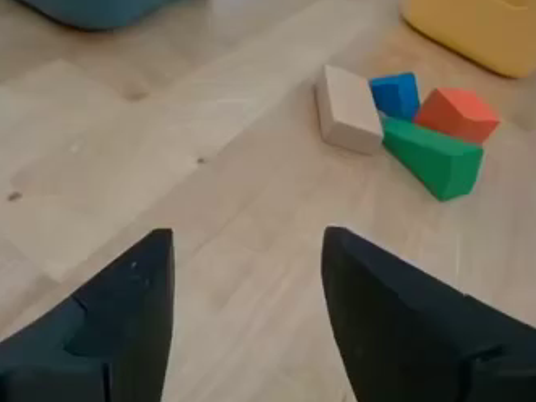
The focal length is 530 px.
### To extend this photo's scene beyond the gripper, continuing away from the blue block at pixel (394, 89), should I add canvas on the right or left edge?
A. left
B. right
A

### If you subtract the horizontal image position of the tan block at pixel (350, 124) from that of the red-orange block at pixel (455, 114), measured from the left edge, is the result positive?
A. no
B. yes
B

### Would a leftward swipe starting at the tan block at pixel (350, 124), as seen by the camera, head toward the red-orange block at pixel (455, 114)?
A. yes
B. no
B

